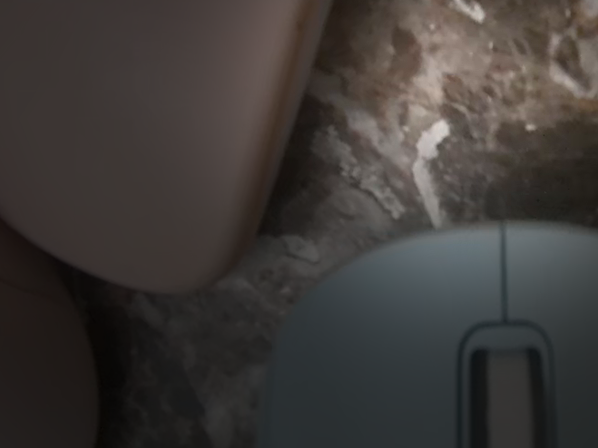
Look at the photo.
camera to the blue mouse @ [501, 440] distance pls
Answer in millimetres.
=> 60 millimeters.
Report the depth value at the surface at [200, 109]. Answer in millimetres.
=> 94 millimeters.
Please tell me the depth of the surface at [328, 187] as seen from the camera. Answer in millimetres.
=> 112 millimeters.
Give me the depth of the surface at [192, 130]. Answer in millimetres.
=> 95 millimeters.
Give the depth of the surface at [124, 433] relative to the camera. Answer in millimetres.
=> 134 millimeters.
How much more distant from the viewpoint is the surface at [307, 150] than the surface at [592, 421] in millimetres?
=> 56 millimeters.
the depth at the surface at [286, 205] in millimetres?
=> 116 millimeters.
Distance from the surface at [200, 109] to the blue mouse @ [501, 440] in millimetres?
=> 59 millimeters.
